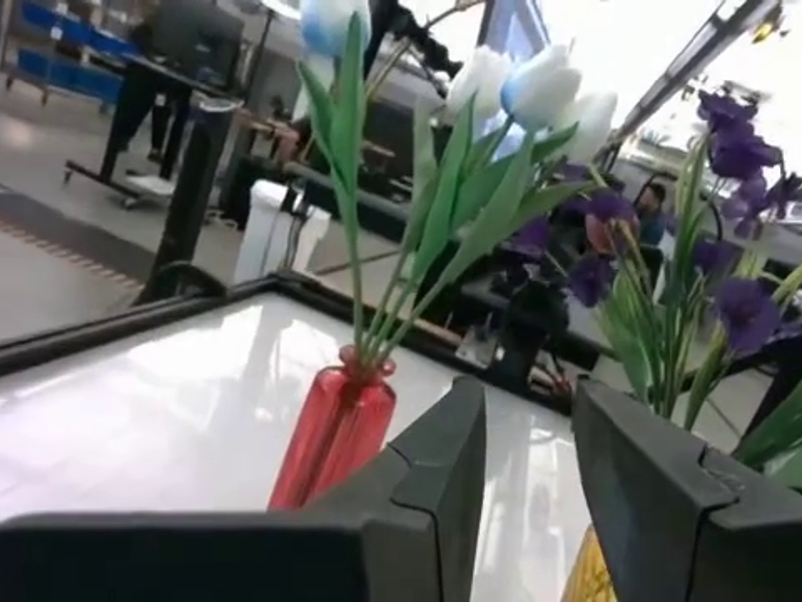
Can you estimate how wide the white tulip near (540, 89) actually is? 0.043 m
